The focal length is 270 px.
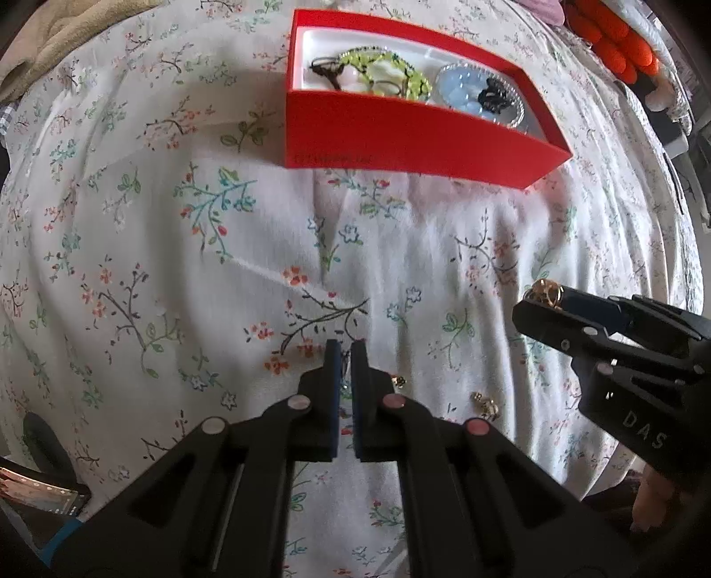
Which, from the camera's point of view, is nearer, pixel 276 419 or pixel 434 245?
pixel 276 419

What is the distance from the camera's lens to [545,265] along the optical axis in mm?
159

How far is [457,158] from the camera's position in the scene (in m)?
0.137

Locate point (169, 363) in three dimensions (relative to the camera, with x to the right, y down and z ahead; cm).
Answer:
(-8.7, 4.2, 11.2)

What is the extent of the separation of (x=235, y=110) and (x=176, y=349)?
14.2 centimetres

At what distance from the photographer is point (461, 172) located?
0.152 metres

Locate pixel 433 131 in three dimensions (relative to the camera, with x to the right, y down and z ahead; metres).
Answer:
(0.043, -0.072, 0.114)

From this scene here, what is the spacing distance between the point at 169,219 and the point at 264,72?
4.86 inches

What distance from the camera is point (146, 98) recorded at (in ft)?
0.430

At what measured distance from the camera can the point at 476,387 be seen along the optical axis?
0.137 m

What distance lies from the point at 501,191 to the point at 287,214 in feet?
0.482

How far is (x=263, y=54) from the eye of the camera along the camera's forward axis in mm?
149

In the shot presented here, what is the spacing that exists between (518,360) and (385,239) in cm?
11.5

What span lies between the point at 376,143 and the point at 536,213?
0.451 feet

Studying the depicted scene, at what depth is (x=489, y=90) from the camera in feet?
0.417

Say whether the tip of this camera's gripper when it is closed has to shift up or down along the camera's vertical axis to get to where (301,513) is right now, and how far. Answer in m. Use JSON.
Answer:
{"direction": "down", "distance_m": 0.087}

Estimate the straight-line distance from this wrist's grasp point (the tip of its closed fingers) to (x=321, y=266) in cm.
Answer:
4.2

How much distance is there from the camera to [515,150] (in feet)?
0.405

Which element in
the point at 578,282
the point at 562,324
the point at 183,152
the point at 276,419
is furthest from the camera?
the point at 578,282

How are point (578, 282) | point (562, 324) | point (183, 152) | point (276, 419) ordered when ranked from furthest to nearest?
point (578, 282) > point (183, 152) > point (562, 324) > point (276, 419)

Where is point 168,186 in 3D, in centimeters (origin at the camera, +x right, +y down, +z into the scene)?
(-9.6, -5.1, 12.2)

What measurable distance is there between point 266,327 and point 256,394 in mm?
33

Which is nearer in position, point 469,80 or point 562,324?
point 562,324

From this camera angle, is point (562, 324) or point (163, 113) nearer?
point (562, 324)

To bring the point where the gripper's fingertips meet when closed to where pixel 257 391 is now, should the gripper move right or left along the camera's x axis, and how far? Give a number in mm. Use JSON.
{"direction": "left", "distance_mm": 41}

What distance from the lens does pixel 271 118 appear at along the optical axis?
14.1cm

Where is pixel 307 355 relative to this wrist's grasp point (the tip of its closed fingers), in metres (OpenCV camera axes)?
(-0.017, 0.001, -0.006)
